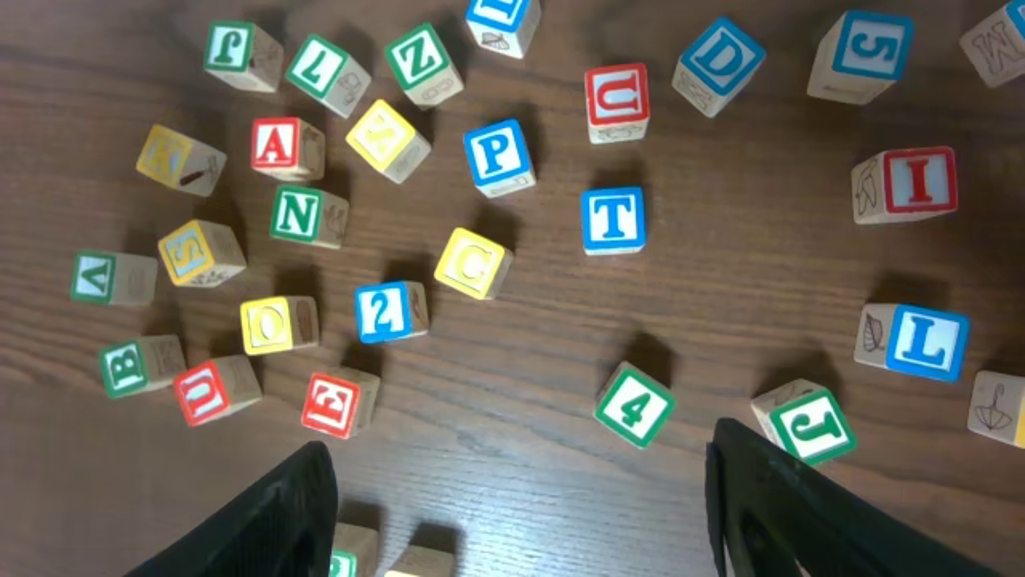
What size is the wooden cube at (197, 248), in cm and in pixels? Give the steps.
Actual size ≈ 4.1 cm
Edge pixels: (185, 223), (216, 285)
Size in the image = sqrt((216 - 185)^2 + (285 - 223)^2) = 69 px
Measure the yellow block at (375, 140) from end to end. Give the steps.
Actual size ≈ 2.9 cm
Edge pixels: (363, 155), (398, 116)
Size in the image = sqrt((398 - 363)^2 + (155 - 116)^2) = 52 px
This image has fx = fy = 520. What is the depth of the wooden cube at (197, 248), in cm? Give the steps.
Distance = focal length * actual size / size in the image = 520 * 4.1 / 69 = 30.9 cm
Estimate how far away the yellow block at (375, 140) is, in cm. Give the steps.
Distance = focal length * actual size / size in the image = 520 * 2.9 / 52 = 29.0 cm
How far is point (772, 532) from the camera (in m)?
0.076
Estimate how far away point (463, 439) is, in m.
0.298
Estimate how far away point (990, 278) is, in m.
0.254
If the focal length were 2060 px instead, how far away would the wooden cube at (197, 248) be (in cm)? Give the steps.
Distance = focal length * actual size / size in the image = 2060 * 4.1 / 69 = 122.4 cm
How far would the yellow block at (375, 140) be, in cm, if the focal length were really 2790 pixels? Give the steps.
Distance = focal length * actual size / size in the image = 2790 * 2.9 / 52 = 155.6 cm
